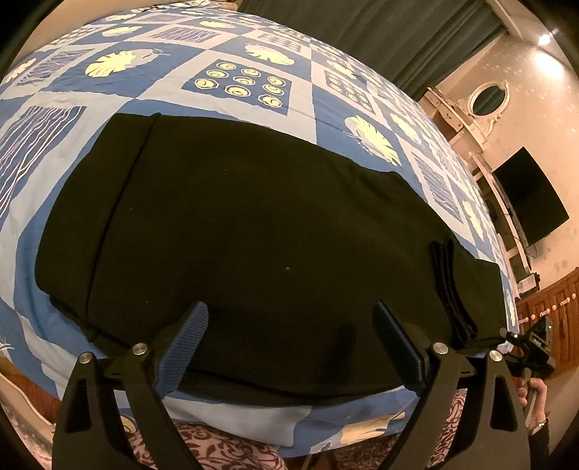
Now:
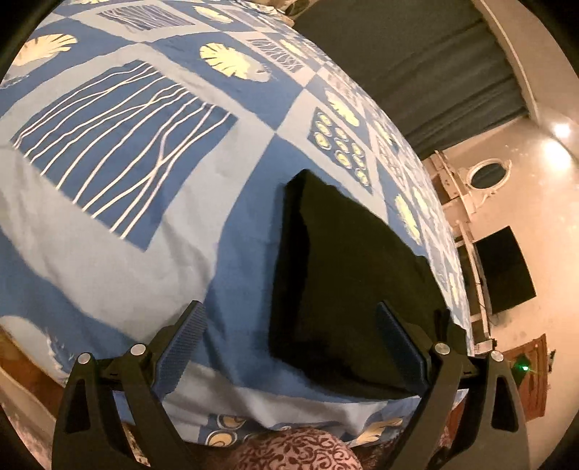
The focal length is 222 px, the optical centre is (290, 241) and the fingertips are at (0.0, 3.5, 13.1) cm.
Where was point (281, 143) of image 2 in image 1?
[137, 104]
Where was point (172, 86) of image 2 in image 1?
[46, 112]
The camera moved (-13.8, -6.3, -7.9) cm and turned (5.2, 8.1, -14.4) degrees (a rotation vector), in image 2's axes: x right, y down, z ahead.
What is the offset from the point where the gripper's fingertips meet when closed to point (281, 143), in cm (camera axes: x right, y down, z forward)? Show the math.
Match in image 1: (137, 104)
Lens distortion: too large to triangulate
Depth ≈ 23.2 cm
Right of the camera ≈ -1.0 cm
Down from the camera ≈ -11.0 cm
Offset = (right, down, depth) − fingertips = (-1.0, -11.0, 23.2) − (0.0, 3.5, 13.1) = (-1.0, -14.5, 10.1) cm
Would the fingertips close on that exact spot? no
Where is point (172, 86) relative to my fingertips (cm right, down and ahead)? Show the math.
Match in image 1: (46, 112)
Lens distortion: too large to triangulate
Depth ≈ 15.2 cm
Right of the camera ≈ -11.4 cm
Down from the camera ≈ -14.9 cm
Offset = (right, down, depth) − fingertips = (-11.4, -14.9, 15.2) − (0.0, 3.5, 13.1) = (-11.4, -18.4, 2.1) cm
Would the fingertips close on that exact spot? no
